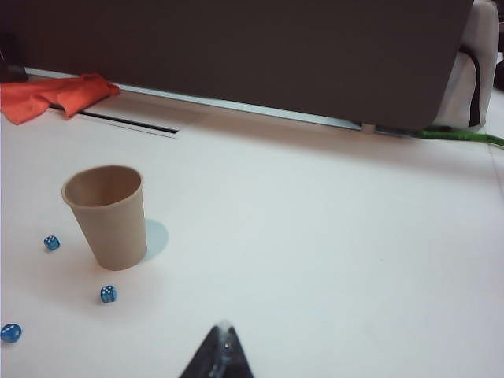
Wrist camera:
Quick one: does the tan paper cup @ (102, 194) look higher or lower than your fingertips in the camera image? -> higher
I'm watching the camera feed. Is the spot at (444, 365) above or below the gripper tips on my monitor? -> below
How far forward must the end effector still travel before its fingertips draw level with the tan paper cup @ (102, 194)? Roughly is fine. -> 0.26 m
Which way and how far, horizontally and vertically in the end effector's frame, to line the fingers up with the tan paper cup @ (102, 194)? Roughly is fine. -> 0.16 m to the left, then 0.13 m down
